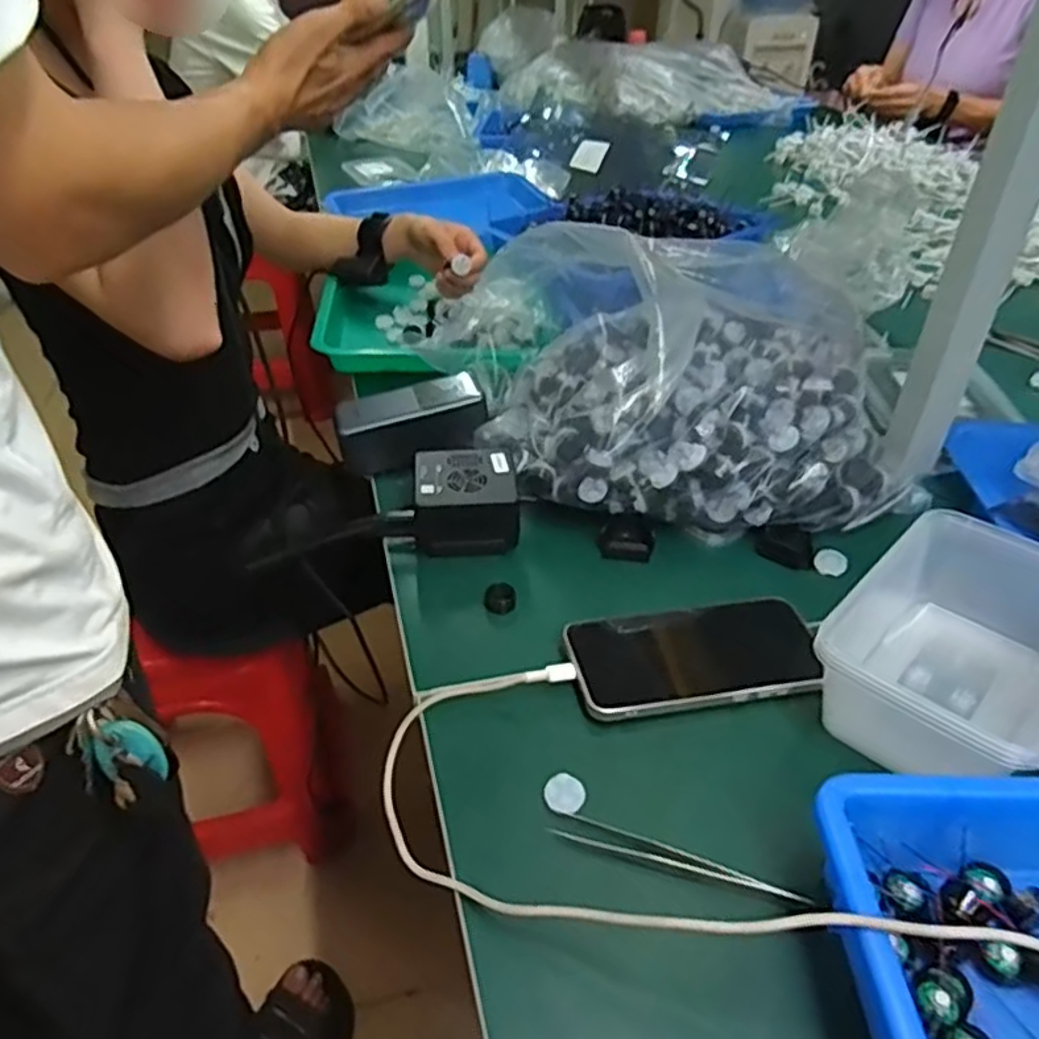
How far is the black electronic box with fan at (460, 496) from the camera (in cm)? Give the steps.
Edge pixels: (414, 505), (519, 505)
Physical size ~ 8.1 cm
Size in pixels = 519 - 414 = 105 px
Focal length ~ 780 px
Depth = focal length * physical size / size in pixels = 780 * 8.1 / 105 = 60.2 cm
